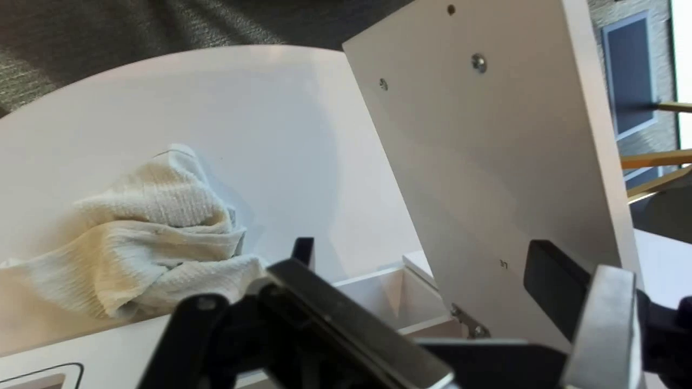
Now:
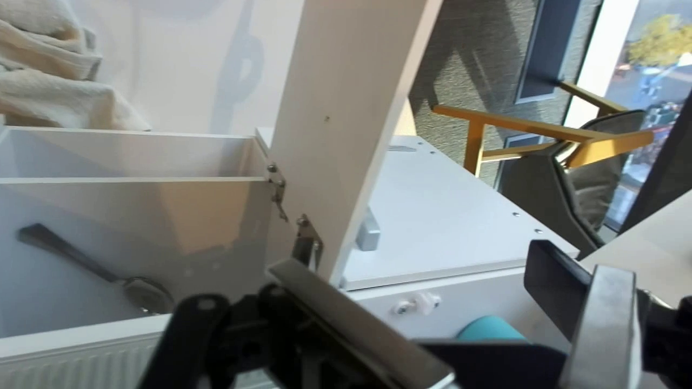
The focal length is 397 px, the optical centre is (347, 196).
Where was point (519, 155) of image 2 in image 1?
[651, 193]
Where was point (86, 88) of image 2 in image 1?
[235, 264]
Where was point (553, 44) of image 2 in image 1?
[634, 70]
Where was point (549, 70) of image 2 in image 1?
[639, 97]
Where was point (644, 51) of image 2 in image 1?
out of view
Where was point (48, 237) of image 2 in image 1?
out of view
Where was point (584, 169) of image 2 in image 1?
out of view
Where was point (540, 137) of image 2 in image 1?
[658, 168]
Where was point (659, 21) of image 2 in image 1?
out of view
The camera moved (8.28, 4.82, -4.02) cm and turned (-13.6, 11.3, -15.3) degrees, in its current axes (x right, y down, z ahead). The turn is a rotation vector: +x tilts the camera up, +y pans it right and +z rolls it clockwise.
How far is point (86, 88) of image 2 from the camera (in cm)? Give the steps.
In image 1: (235, 264)
Lens distortion: small
Corrected for the turn = (235, 264) rotated by (13.6, -11.3, 15.3) degrees = (143, 126)
Parallax in x = 143 - 86 = 57 px
Pixels from centre = 143 - 347 = -204 px
Depth = (focal length × move right - pixels from centre × move ahead) / parallax = (397 × 8.28 - (-204) × (-4.02)) / 57 = (3287.16 - 820.08) / 57 = 2467.08 / 57 = 43.3 cm
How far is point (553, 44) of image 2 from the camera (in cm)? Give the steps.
In image 1: (634, 70)
Lens distortion: small
Corrected for the turn = (634, 70) rotated by (13.6, -11.3, 15.3) degrees = (579, 51)
Parallax in x = 579 - 553 = 26 px
Pixels from centre = 579 - 347 = 232 px
Depth = (focal length × move right - pixels from centre × move ahead) / parallax = (397 × 8.28 - 232 × (-4.02)) / 26 = (3287.16 - (-932.64)) / 26 = 4219.8 / 26 = 162.3 cm
